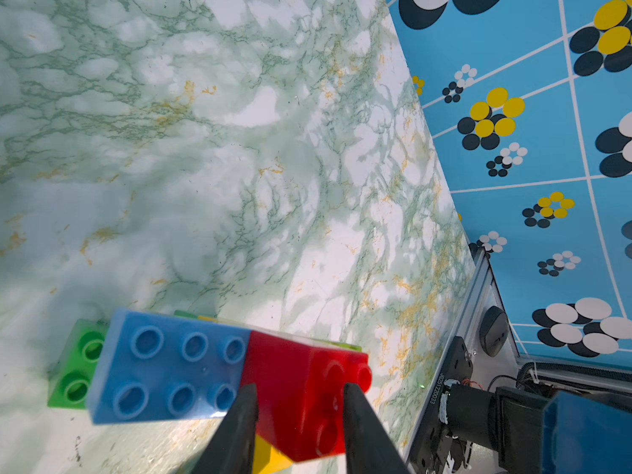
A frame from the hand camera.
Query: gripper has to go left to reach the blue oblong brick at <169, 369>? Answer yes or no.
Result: yes
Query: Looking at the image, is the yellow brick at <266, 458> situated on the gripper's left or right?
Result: Left.
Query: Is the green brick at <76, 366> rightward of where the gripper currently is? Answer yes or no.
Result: no
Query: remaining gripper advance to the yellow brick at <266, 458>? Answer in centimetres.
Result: Something like 5.0cm.
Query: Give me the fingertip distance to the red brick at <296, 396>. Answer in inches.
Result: It's 0.3in.
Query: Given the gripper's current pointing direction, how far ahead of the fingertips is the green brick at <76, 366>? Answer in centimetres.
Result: 2.7cm in the pointing direction.
